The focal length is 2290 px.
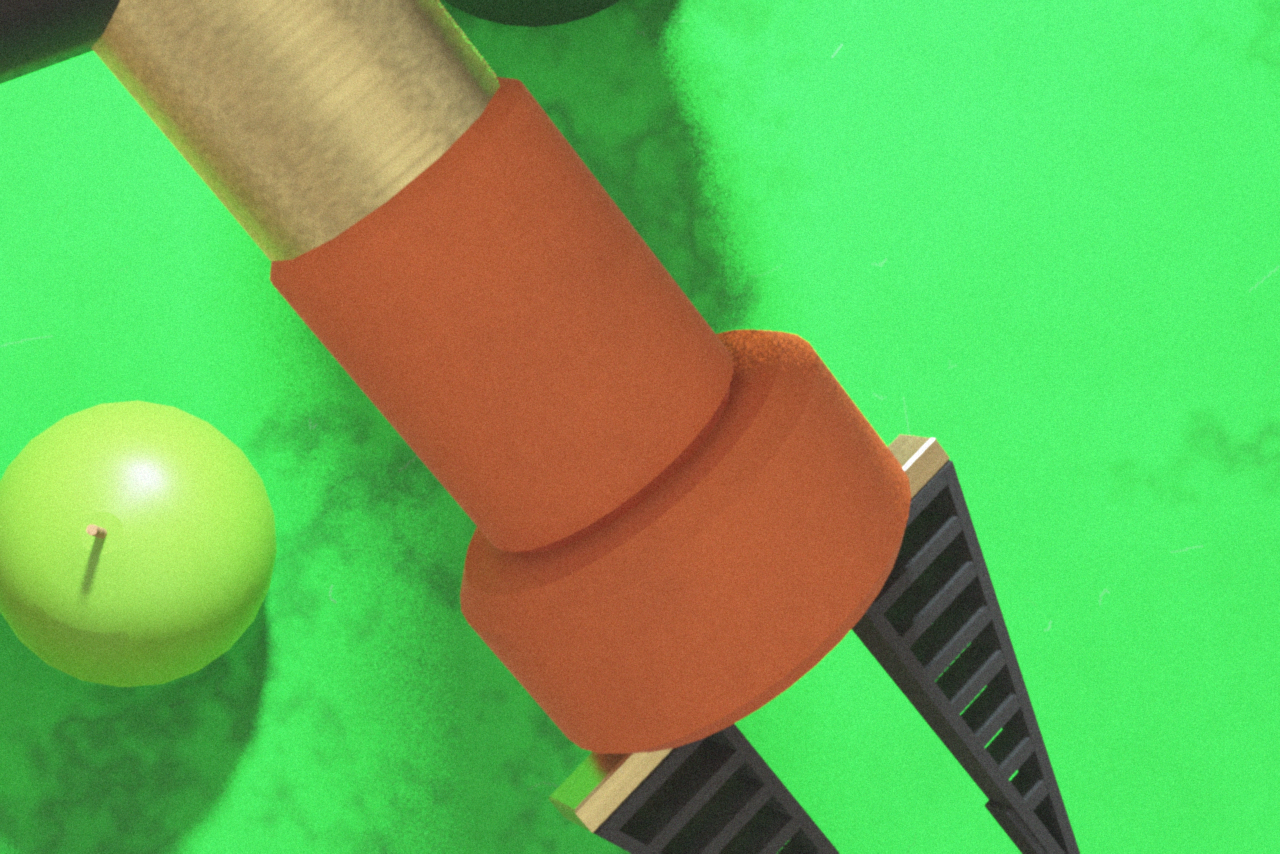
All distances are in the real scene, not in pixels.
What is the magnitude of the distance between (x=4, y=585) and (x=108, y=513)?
3.3 centimetres

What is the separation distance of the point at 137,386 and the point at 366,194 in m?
0.25

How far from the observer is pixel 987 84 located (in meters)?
0.61

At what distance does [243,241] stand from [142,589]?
0.11 meters

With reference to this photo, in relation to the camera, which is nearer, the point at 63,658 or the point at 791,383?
the point at 791,383

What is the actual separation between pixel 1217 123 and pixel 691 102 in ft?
0.46

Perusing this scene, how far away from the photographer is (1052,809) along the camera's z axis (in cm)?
45.0

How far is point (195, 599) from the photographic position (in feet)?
1.75

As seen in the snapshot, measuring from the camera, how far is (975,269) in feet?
1.98

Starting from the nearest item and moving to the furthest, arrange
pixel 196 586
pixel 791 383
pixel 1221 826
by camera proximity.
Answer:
pixel 791 383 → pixel 196 586 → pixel 1221 826

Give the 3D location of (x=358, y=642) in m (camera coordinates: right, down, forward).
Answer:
(-0.072, 0.055, 0.589)

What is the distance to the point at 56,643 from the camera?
0.54 metres

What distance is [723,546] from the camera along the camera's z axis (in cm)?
37.4

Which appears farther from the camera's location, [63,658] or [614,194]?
[614,194]

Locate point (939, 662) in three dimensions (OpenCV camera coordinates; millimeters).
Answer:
(57, 45, 434)

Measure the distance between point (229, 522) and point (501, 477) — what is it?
0.17m

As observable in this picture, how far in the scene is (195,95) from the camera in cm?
35.8

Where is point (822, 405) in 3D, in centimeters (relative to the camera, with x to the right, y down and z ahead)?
(3.1, -0.4, 39.0)

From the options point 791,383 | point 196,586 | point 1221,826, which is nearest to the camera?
point 791,383

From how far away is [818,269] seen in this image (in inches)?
23.69

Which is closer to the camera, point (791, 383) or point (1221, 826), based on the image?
point (791, 383)

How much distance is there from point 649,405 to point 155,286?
0.26 metres

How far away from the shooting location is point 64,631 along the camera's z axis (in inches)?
20.98
